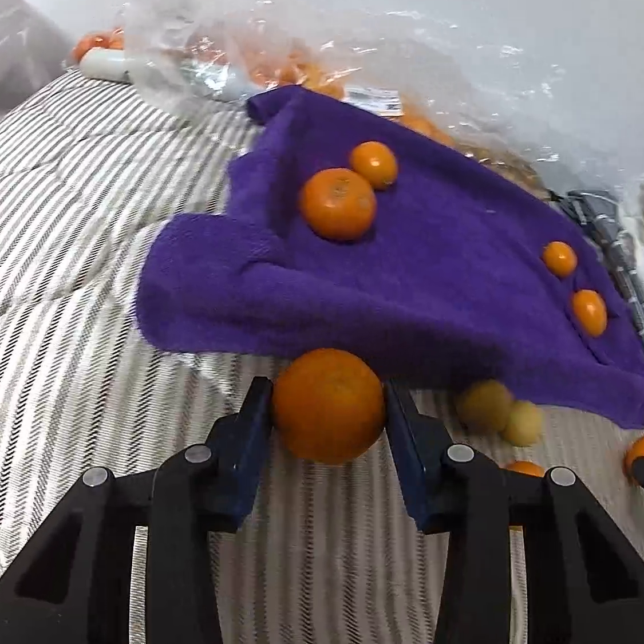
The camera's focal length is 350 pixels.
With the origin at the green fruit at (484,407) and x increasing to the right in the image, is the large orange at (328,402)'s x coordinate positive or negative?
negative

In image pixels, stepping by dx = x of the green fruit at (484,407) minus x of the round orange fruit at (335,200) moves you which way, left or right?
right

